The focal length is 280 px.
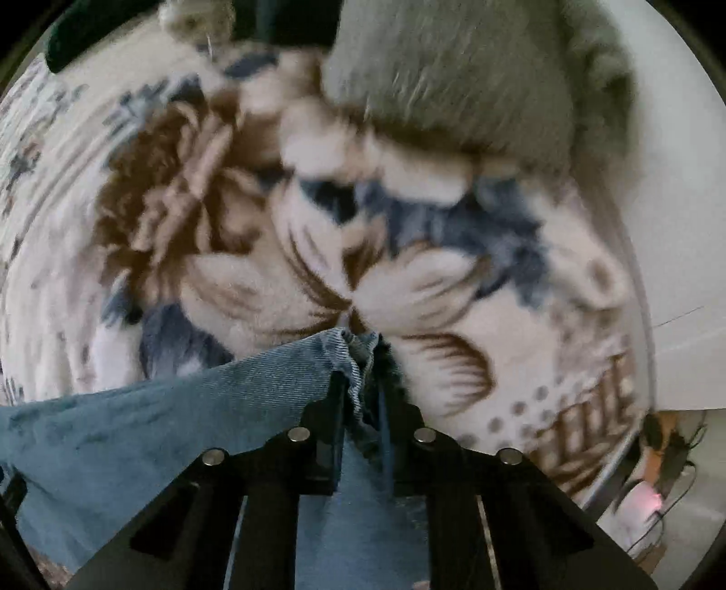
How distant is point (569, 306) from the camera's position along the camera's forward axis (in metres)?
0.122

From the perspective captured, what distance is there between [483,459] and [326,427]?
0.047 metres

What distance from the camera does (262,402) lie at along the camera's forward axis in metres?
0.095

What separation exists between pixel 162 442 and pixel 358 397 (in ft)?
0.284

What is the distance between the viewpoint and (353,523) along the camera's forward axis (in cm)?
8.7

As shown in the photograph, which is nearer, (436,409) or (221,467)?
(221,467)

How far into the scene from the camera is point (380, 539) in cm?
8.5

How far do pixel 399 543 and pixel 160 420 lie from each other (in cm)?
11.1

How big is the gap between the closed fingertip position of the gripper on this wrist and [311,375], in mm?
39

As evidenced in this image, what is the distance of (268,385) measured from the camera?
0.096 m

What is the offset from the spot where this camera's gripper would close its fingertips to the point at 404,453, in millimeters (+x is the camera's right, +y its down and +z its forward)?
(11, 3, -60)

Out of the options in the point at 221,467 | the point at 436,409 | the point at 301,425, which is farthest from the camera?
the point at 436,409

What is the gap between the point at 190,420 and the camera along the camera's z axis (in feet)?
0.294

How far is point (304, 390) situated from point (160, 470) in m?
0.079

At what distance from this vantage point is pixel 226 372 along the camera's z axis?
0.095 metres

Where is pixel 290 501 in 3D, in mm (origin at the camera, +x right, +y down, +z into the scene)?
(-16, 44, 51)

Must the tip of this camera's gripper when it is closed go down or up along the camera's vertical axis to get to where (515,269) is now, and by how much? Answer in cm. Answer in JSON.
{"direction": "up", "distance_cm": 5.4}

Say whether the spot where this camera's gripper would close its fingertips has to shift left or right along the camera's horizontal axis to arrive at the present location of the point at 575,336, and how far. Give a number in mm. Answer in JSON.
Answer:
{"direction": "right", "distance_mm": 118}

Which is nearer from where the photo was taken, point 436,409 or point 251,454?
point 251,454

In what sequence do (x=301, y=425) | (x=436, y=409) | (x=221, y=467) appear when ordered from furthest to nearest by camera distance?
1. (x=436, y=409)
2. (x=301, y=425)
3. (x=221, y=467)

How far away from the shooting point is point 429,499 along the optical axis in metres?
0.053

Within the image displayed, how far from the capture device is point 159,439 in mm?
86

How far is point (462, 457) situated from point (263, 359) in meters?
0.073

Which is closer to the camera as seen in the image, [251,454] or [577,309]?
[251,454]

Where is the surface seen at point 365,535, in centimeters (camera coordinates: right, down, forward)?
(0.2, 9.1, 8.5)

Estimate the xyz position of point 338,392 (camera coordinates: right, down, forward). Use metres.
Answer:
(-0.007, 0.028, 0.090)
